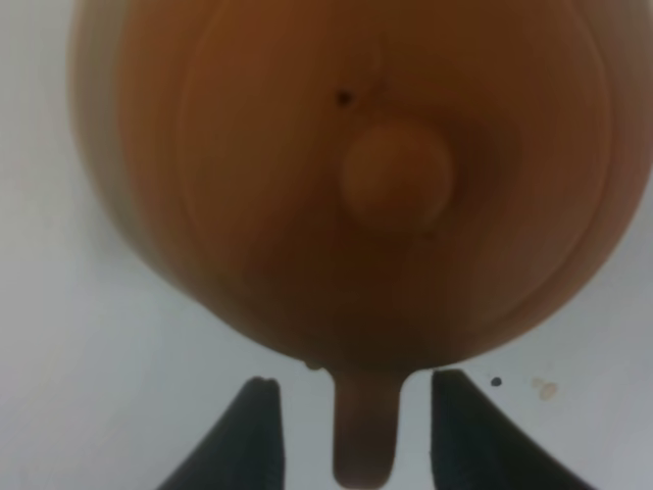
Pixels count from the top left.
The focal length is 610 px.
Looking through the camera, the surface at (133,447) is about 168 mm away.
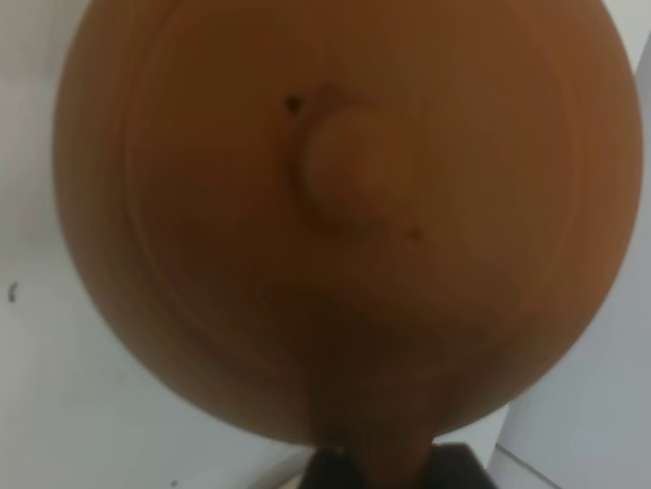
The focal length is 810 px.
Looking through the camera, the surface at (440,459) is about 107 mm away.
